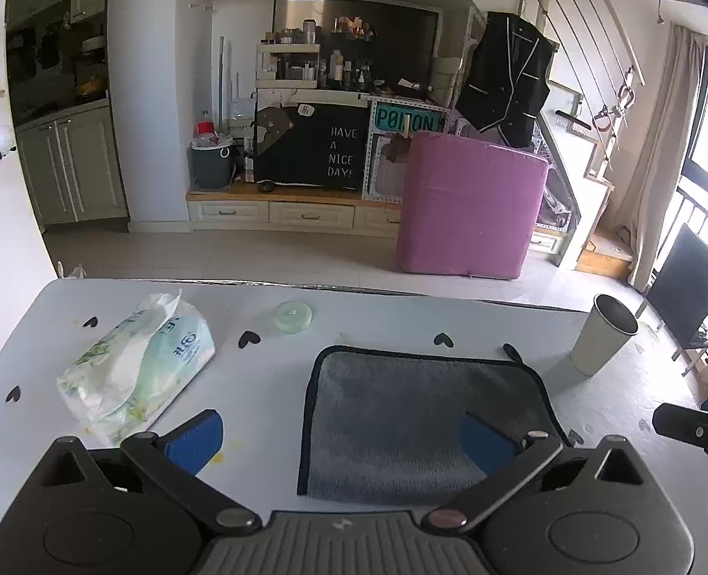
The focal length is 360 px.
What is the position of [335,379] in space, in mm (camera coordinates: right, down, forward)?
(-20, 102, 387)

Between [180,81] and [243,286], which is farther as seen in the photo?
[180,81]

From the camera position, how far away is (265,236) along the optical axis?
2.028 meters

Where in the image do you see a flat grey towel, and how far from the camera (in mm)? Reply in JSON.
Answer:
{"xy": [418, 420], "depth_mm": 359}

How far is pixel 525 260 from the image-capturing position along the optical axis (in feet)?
7.278

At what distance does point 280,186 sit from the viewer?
1.997m

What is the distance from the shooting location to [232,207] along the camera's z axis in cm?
195.5

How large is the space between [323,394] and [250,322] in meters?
0.156

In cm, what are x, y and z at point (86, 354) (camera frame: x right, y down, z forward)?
(-28.6, 6.4, 30.1)

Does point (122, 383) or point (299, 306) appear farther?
point (299, 306)

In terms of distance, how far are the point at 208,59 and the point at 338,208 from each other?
1.286 meters

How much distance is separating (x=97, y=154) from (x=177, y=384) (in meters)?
2.106

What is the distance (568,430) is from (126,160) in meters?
2.292

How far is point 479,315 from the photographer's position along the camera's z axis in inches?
20.59

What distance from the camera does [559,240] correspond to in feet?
7.060

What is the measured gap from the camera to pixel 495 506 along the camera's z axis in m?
0.060

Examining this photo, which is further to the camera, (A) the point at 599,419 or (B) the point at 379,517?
(A) the point at 599,419

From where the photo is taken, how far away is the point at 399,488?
281 millimetres
